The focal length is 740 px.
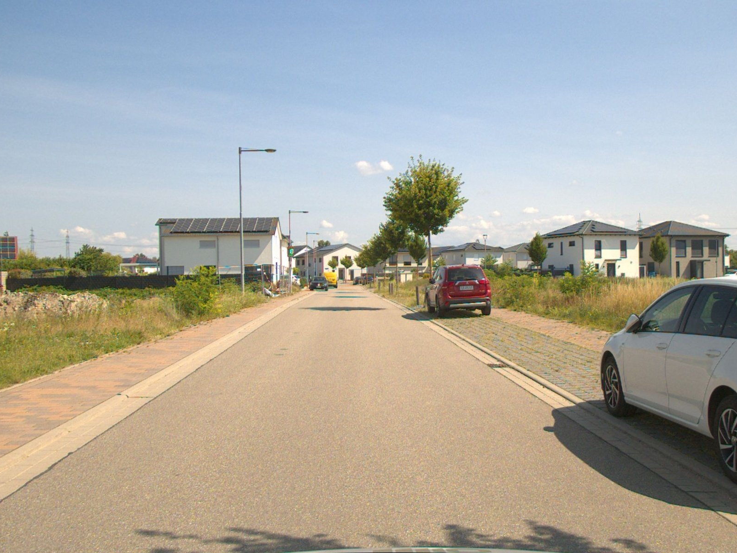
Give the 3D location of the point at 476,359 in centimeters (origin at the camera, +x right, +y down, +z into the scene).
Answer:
(196, 142, 1334)

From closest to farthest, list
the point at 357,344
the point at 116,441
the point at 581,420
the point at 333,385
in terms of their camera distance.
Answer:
the point at 116,441 → the point at 581,420 → the point at 333,385 → the point at 357,344

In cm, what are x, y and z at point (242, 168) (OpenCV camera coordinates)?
(-539, -440, 3201)

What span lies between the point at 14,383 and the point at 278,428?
4883 millimetres

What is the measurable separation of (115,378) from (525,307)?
17.9 metres

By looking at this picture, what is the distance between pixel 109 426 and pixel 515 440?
3995mm

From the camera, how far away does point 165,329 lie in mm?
18613

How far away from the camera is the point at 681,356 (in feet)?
20.9

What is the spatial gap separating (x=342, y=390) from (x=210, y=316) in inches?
560

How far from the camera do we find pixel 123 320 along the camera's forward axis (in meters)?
20.0

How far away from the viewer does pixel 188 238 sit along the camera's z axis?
7758cm

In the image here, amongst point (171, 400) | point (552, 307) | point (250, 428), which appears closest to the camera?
point (250, 428)

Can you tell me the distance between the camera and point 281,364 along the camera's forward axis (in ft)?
41.3

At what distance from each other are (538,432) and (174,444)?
342 centimetres

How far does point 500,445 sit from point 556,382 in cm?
382

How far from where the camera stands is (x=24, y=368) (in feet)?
36.2

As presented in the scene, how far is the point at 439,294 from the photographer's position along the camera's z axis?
82.1 ft

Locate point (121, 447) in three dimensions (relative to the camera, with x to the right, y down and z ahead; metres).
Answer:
(-2.17, 1.43, 6.63)

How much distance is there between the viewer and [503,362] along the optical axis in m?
13.0

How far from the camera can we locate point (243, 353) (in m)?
14.2

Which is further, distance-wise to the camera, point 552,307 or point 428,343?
point 552,307

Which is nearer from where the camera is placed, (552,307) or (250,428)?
(250,428)
